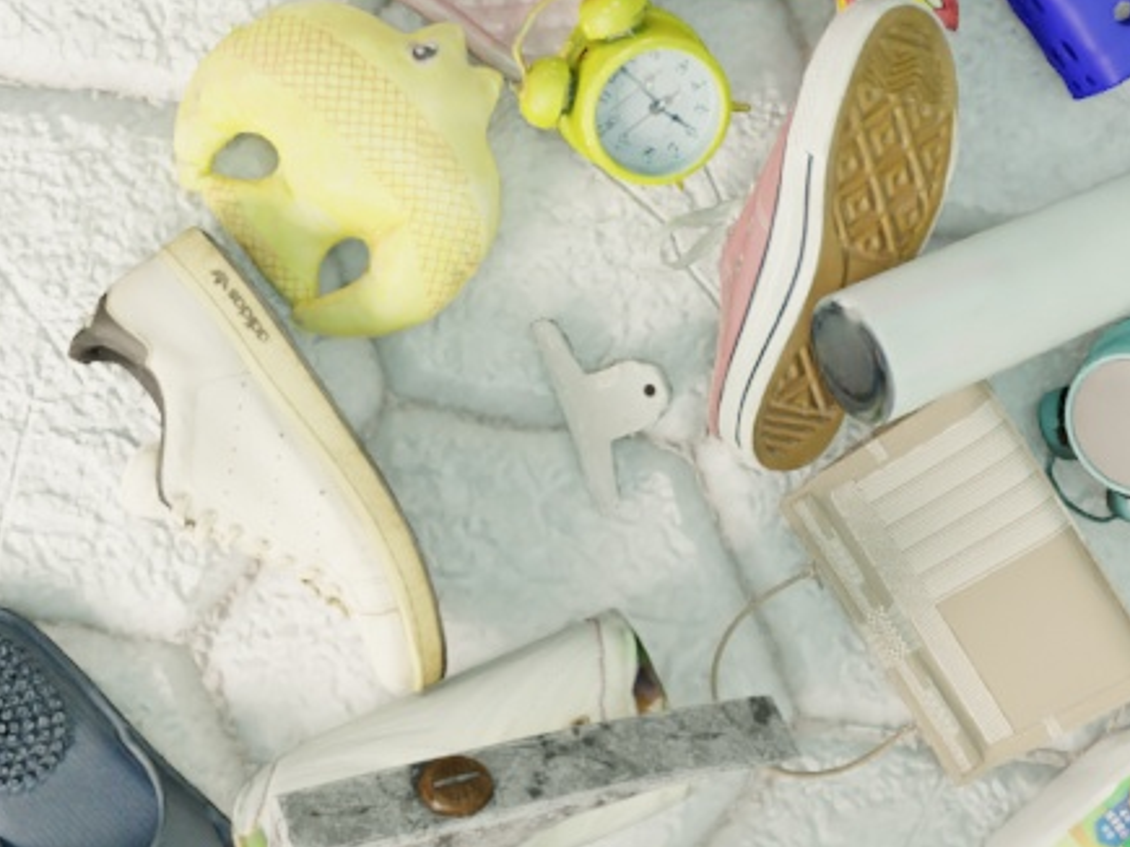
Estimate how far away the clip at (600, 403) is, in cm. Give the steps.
Opposite edges: (538, 320), (608, 507)
True size across the view: about 9.7 cm
Size in pixels = sqrt((608 - 538)^2 + (507 - 320)^2) = 200 px
Focal length: about 2380 px
Distance from the camera = focal length * true size / size in pixels = 2380 * 9.7 / 200 = 115.4 cm
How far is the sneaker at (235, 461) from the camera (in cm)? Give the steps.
Opposite edges: (132, 266), (408, 693)
True size across the view: about 23.4 cm
Size in pixels = sqrt((408 - 132)^2 + (693 - 266)^2) = 508 px
Distance from the camera = focal length * true size / size in pixels = 2380 * 23.4 / 508 = 109.6 cm
